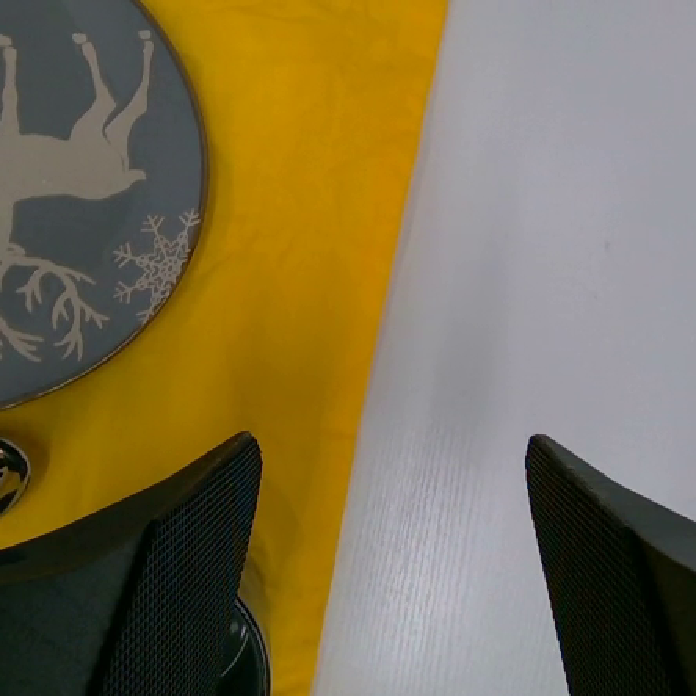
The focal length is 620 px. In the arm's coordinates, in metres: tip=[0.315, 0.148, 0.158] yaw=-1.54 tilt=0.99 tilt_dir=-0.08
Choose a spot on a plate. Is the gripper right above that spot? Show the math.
Plate: pixel (50, 176)
Spot straight below the gripper: (343, 443)
Offset right in the image ≈ -0.131 m
Offset up in the image ≈ 0.115 m
Image right, in the arm's axes = (cos(yaw), sin(yaw)) = (cos(-1.54), sin(-1.54)) = (0.031, -1.000)
Image up, in the arm's axes = (-sin(yaw), cos(yaw)) = (1.000, 0.031)
Move = offset right × image right + offset up × image up = -0.131 × (0.031, -1.000) + 0.115 × (1.000, 0.031) = (0.111, 0.135) m
Goal = tip + move = (0.315, 0.148) + (0.111, 0.135) = (0.426, 0.283) m
Length of the move = √(0.111² + 0.135²) = 0.175 m
Lined up (within 0.02 m)? 0.175 ≥ 0.02, so no
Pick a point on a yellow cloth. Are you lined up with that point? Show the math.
Yellow cloth: pixel (312, 87)
Spot straight below the gripper: (343, 443)
Offset right in the image ≈ -0.019 m
Offset up in the image ≈ 0.167 m
Image right, in the arm's axes = (cos(yaw), sin(yaw)) = (cos(-1.54), sin(-1.54)) = (0.031, -1.000)
Image up, in the arm's axes = (-sin(yaw), cos(yaw)) = (1.000, 0.031)
Move = offset right × image right + offset up × image up = -0.019 × (0.031, -1.000) + 0.167 × (1.000, 0.031) = (0.166, 0.024) m
Goal = tip + move = (0.315, 0.148) + (0.166, 0.024) = (0.481, 0.172) m
Length of the move = √(0.166² + 0.024²) = 0.168 m
Lined up (within 0.02 m)? 0.168 ≥ 0.02, so no
